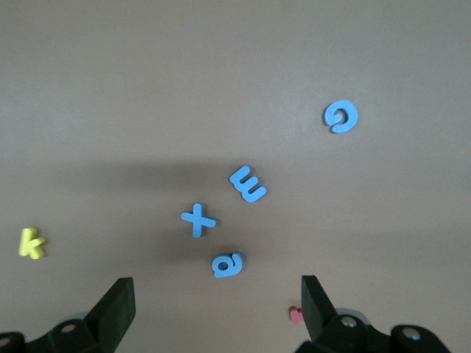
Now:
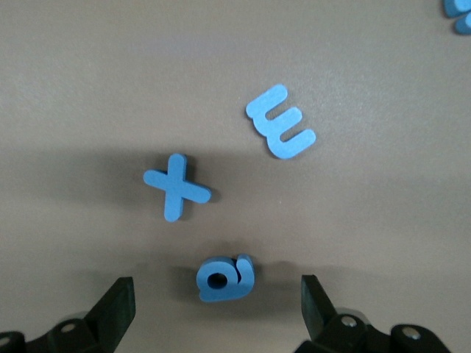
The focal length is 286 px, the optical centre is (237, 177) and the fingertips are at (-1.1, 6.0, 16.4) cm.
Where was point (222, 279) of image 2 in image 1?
[225, 265]
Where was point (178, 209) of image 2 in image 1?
[200, 231]
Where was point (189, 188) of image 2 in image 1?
[204, 220]
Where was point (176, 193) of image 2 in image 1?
[198, 222]
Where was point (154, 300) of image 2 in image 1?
[190, 276]
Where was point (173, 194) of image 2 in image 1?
[196, 223]
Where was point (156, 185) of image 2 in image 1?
[188, 220]
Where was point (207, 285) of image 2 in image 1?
[217, 269]
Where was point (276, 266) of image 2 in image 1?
[253, 256]
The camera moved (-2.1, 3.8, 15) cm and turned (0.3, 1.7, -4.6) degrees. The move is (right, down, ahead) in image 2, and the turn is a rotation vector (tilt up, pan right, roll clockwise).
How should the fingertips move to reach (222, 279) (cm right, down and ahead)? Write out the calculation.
Same point in image 1: (225, 265)
Lens distortion: small
With the camera's turn undone = (225, 265) rotated by (-0.3, -1.7, 4.6) degrees = (209, 265)
Shift in y = 265 − 279 = -14 px
Pixels from centre = 265 − 177 = 88 px
Depth = (focal length × move down − pixels from centre × move ahead) ÷ shift = (286 × 3.8 − 88 × 15) ÷ (-14) = (1086.8 − 1320) ÷ (-14) = -233.2 ÷ (-14) = 16.7 cm
Right of the camera = (x − centre x) × depth ÷ focal length = (222 − 237) × 16.7 ÷ 286 = -0.9 cm
Down from the camera = (y − centre y) × depth ÷ focal length = (279 − 177) × 16.7 ÷ 286 = 6.0 cm
Offset = (right, down, depth) − fingertips = (-0.9, 6.0, 16.7) − (-1.1, 6.0, 16.4) = (0.2, 0.0, 0.3) cm
If I closed now, would that point be between the fingertips? yes
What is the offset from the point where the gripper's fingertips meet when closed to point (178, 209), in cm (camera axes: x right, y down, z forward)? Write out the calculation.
Same point in image 1: (200, 231)
Lens distortion: small
With the camera's turn undone = (200, 231) rotated by (-0.3, -1.7, 4.6) degrees = (187, 229)
Shift in y = 229 − 209 = 20 px
Pixels from centre = 229 − 177 = 52 px
Depth = (focal length × move down − pixels from centre × move ahead) ÷ shift = (286 × 3.8 − 52 × 15) ÷ 20 = (1086.8 − 780) ÷ 20 = 306.8 ÷ 20 = 15.3 cm
Right of the camera = (x − centre x) × depth ÷ focal length = (178 − 237) × 15.3 ÷ 286 = -3.2 cm
Down from the camera = (y − centre y) × depth ÷ focal length = (209 − 177) × 15.3 ÷ 286 = 1.7 cm
Offset = (right, down, depth) − fingertips = (-3.2, 1.7, 15.3) − (-1.1, 6.0, 16.4) = (-2.1, -4.3, -1.1) cm
If I closed now, would that point be between the fingertips? no
